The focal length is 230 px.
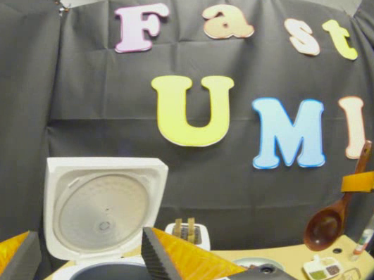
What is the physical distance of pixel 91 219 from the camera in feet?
1.33

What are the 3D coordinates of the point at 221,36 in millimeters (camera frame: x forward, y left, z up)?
(982, -214, 539)

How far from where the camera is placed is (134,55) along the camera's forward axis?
102.0 centimetres

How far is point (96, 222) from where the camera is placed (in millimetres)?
417

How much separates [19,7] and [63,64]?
46.0cm

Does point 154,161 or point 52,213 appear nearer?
point 52,213

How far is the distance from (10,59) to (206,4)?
1047 mm

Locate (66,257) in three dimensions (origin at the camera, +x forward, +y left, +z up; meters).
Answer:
(0.370, 0.226, -0.296)

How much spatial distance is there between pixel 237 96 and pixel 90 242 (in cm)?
82.7

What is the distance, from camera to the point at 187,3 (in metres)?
1.03

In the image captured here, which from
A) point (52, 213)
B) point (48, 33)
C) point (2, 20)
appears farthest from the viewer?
point (48, 33)

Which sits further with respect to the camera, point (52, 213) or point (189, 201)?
point (189, 201)

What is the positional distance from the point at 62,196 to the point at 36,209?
755 millimetres

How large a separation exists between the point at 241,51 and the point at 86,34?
2.791 ft

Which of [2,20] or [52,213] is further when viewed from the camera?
[2,20]

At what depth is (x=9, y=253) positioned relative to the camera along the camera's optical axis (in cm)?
8.2

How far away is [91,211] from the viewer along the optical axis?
0.40 meters

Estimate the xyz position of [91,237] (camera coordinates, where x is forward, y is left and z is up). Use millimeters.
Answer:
(417, 186, -246)

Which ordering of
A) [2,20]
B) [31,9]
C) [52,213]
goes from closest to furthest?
1. [52,213]
2. [2,20]
3. [31,9]

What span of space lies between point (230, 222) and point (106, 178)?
2.295 feet

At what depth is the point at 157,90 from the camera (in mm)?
967

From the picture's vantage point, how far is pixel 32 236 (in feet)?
0.36

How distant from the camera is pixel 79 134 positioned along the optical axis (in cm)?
96.1
